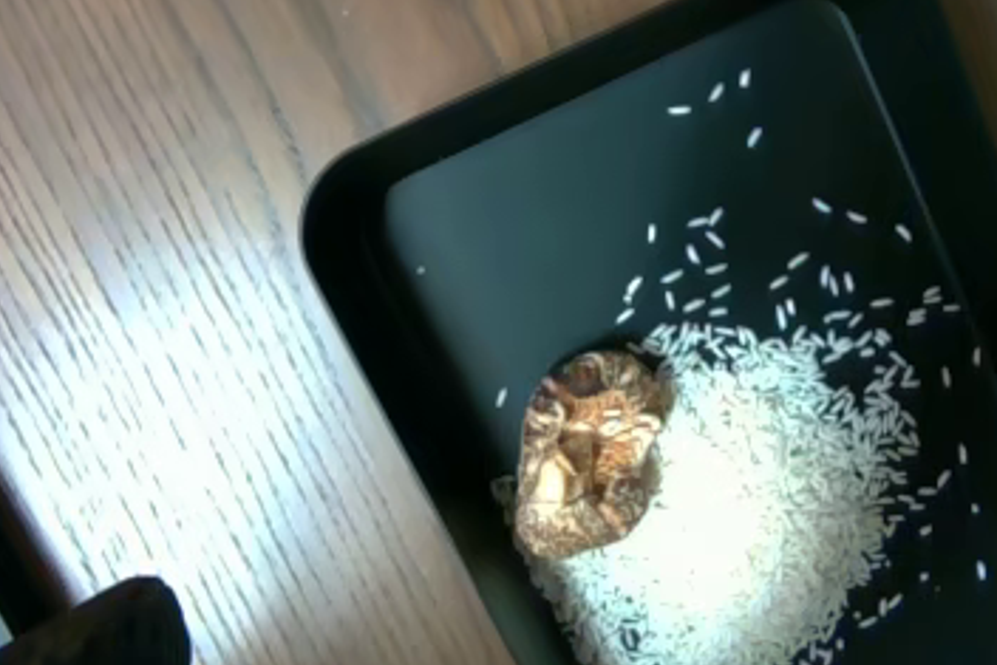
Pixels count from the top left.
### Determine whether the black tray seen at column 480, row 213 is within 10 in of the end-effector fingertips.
yes

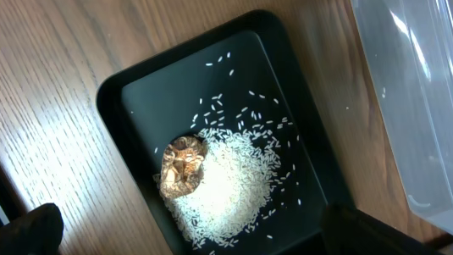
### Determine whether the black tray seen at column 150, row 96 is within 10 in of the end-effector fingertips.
yes

